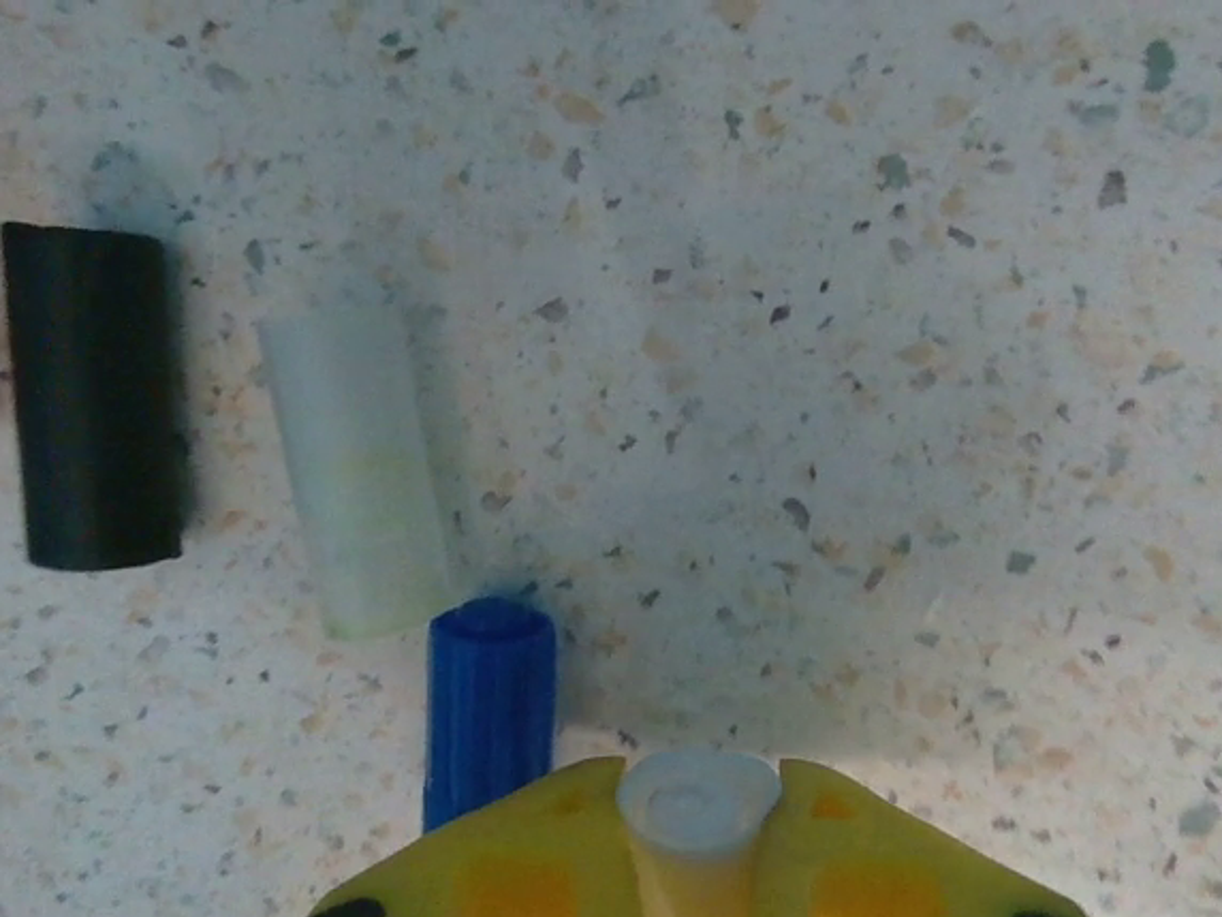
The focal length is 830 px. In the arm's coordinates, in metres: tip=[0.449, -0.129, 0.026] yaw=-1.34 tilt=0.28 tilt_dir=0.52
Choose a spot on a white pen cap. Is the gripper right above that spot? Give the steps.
White pen cap: pixel (699, 796)
Where the gripper would land: (694, 817)
Offset right in the picture ≈ 0.002 m
Offset up in the picture ≈ 0.008 m
Picture right, in the arm's axes = (cos(yaw), sin(yaw)) = (cos(-1.34), sin(-1.34)) = (0.229, -0.973)
Picture up, in the arm's axes = (-sin(yaw), cos(yaw)) = (0.973, 0.229)
Move = offset right × picture right + offset up × picture up = 0.002 × (0.229, -0.973) + 0.008 × (0.973, 0.229) = (0.008, 0.000) m
New position = tip + move = (0.449, -0.129) + (0.008, 0.000) = (0.457, -0.129) m
Length of the move = √(0.008² + 0.000²) = 0.008 m
Lined up (within 0.02 m)? 0.008 < 0.02, so yes
